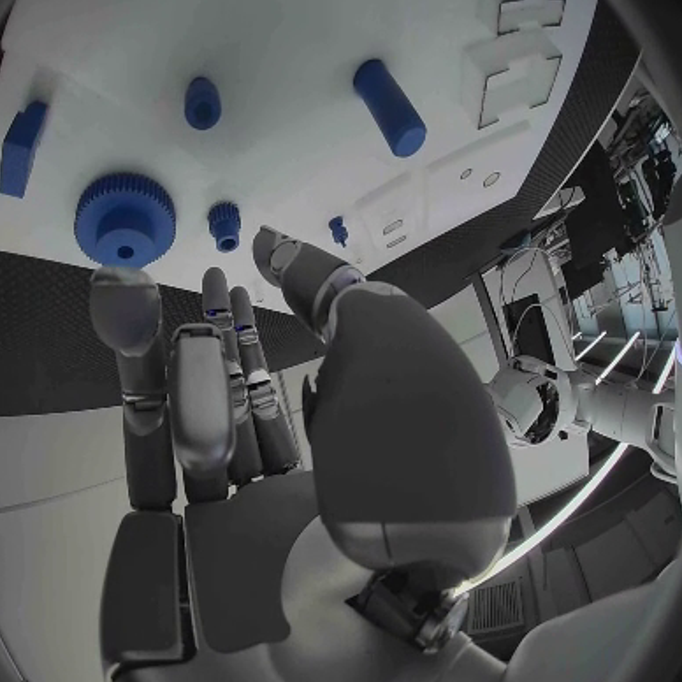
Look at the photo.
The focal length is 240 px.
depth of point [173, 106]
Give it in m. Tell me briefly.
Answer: Along the camera's viewing axis, point [173, 106] is 0.067 meters out.
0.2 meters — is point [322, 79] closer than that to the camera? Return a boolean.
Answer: True
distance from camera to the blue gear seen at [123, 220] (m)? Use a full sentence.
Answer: The distance from the camera to the blue gear seen at [123, 220] is 0.083 meters.
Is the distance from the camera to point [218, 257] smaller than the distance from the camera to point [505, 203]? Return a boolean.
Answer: True
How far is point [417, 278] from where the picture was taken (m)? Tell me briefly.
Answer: Along the camera's viewing axis, point [417, 278] is 0.549 meters out.
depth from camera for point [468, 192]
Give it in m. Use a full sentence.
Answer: Seen from the camera, point [468, 192] lies at a depth of 0.230 meters.
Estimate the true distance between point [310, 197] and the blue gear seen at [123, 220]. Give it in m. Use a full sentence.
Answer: In the real scene, point [310, 197] and the blue gear seen at [123, 220] are separated by 0.128 meters, point to point.
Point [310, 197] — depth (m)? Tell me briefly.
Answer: Point [310, 197] lies at roughly 0.167 meters from the camera.
